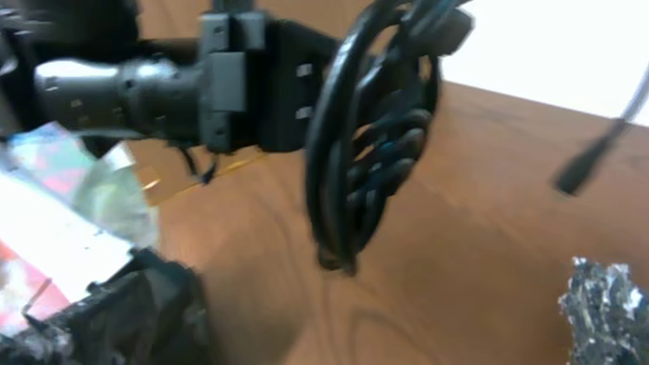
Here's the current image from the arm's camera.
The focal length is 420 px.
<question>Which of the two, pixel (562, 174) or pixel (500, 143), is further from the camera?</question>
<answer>Pixel (500, 143)</answer>
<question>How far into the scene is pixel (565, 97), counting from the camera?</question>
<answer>Roughly 76.1 cm</answer>
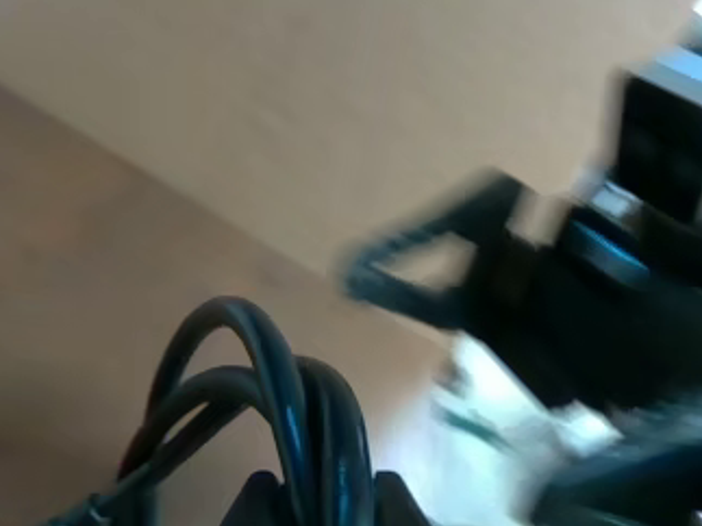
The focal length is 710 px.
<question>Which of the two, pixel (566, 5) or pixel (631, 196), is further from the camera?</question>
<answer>Pixel (566, 5)</answer>
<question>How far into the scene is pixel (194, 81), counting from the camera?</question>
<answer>Roughly 86.3 cm</answer>
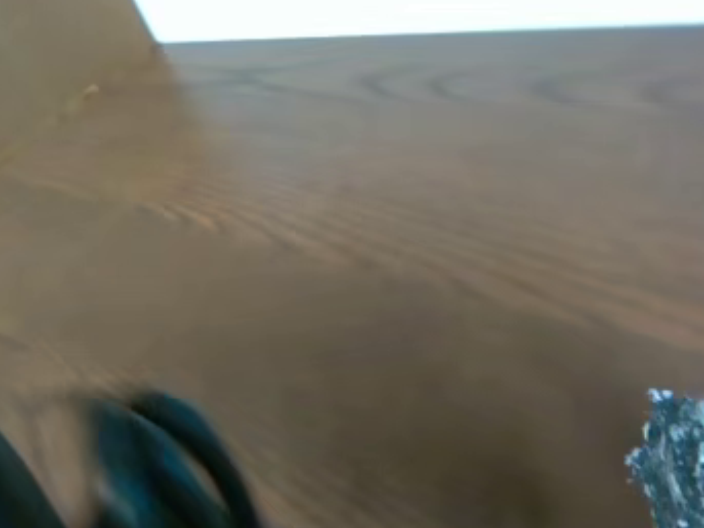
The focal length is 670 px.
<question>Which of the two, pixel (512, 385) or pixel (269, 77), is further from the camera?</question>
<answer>Pixel (269, 77)</answer>
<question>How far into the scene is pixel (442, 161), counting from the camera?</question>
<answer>Roughly 57.3 cm</answer>
